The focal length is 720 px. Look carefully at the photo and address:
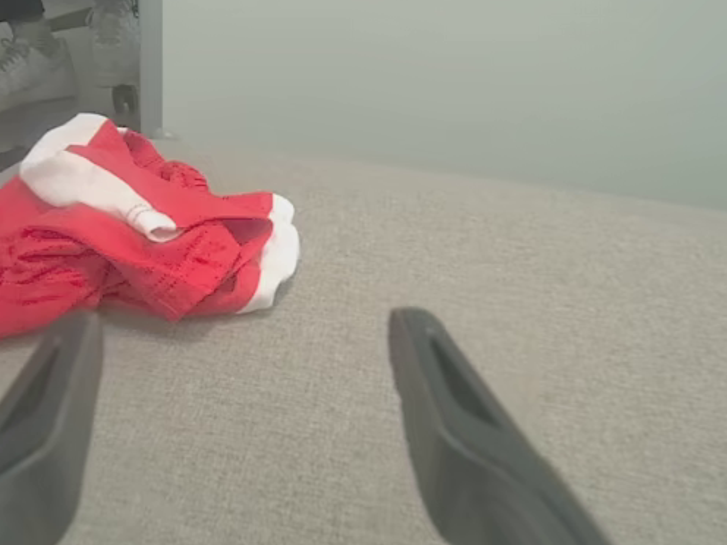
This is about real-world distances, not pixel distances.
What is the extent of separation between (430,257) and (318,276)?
0.213ft

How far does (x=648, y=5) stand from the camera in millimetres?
707

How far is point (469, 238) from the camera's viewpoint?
0.42 metres

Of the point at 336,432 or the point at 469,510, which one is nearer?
the point at 469,510

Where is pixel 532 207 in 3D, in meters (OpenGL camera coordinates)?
(0.103, 0.041, -0.473)

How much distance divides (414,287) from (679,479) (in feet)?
0.45

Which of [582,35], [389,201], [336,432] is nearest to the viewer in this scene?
[336,432]

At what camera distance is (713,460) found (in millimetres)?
290

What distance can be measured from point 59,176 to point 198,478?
170mm

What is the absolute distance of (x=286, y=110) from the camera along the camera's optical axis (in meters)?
0.78

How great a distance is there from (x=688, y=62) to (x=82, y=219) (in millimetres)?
639

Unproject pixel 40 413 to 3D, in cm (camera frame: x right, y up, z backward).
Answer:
(-3.8, -1.7, -8.1)

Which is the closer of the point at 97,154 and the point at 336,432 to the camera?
the point at 336,432

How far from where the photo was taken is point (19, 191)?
13.97 inches

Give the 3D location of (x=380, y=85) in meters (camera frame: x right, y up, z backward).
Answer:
(0.017, 0.194, -0.761)

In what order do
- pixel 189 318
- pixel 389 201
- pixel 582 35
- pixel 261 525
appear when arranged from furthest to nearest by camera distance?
pixel 582 35 > pixel 389 201 > pixel 189 318 > pixel 261 525

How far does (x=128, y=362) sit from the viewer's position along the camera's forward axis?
29.4 cm

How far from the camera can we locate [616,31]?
0.72 meters

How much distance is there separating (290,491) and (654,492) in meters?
0.13

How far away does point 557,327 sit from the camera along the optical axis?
35.1cm

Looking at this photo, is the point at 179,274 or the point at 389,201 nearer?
the point at 179,274

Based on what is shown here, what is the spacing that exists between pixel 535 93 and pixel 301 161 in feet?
1.15

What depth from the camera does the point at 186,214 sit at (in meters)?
0.31
